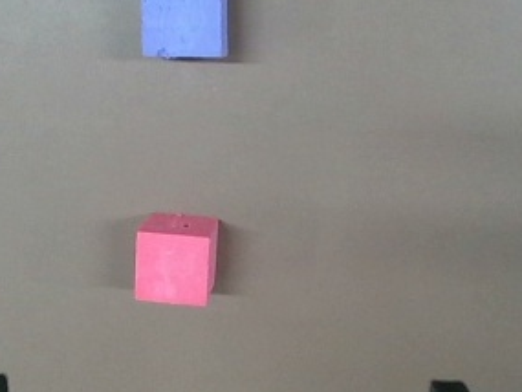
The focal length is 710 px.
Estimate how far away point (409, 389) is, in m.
0.65
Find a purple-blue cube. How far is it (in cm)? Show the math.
Location: (182, 11)
Endpoints: (141, 19), (226, 19)
Apparent span = 226 - 141 = 85 px
Physical span ≈ 6.5 cm
Depth = focal length · physical span / apparent span = 710 · 6.5 / 85 = 54.3 cm
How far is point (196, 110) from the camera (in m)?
0.61
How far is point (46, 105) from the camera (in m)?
0.62
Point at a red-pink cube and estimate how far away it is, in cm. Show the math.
Location: (174, 244)
Endpoints: (172, 302), (179, 214)
Apparent span = √((179 - 172)² + (302 - 214)²) = 88 px
Physical span ≈ 7.5 cm
Depth = focal length · physical span / apparent span = 710 · 7.5 / 88 = 60.5 cm
